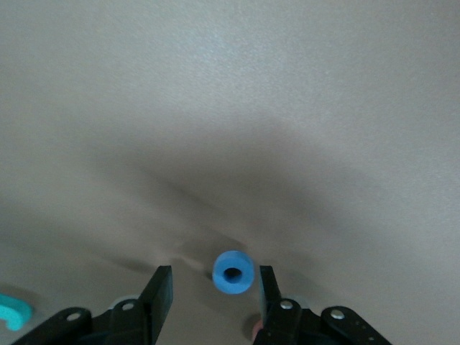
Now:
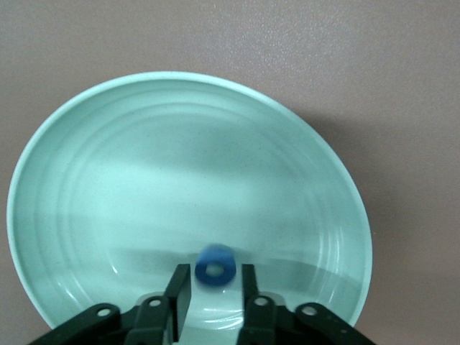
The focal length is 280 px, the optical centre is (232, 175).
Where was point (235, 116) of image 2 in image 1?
out of view
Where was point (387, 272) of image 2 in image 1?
out of view
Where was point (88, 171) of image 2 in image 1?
out of view
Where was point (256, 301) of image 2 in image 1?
on the gripper
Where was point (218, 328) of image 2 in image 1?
out of view
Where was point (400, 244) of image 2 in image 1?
out of view
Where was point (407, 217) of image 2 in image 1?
out of view
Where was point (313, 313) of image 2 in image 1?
on the gripper
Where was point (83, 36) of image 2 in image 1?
out of view
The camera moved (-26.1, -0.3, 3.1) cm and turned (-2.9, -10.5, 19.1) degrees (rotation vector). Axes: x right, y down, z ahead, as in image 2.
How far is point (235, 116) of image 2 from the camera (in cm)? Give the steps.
In image 1: out of view, so can't triangulate
Depth by eye: about 13.5 cm
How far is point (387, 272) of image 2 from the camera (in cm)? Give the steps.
In image 1: out of view, so can't triangulate
Depth by eye: about 16.6 cm
